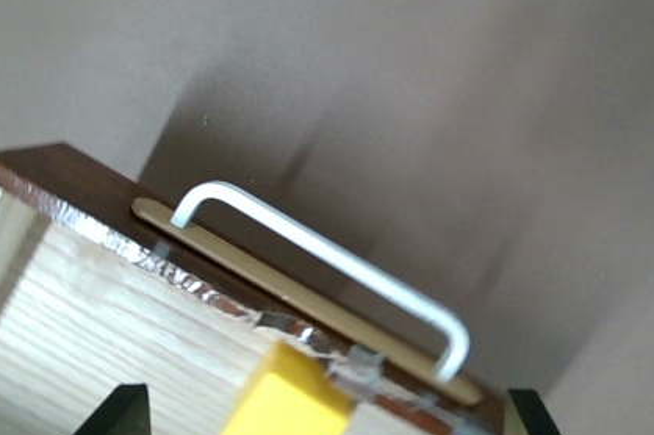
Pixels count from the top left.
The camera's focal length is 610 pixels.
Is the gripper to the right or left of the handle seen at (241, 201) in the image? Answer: right
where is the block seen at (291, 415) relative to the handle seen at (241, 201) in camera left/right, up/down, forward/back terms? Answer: 2.5cm right; 10.8cm down; 0.1cm forward
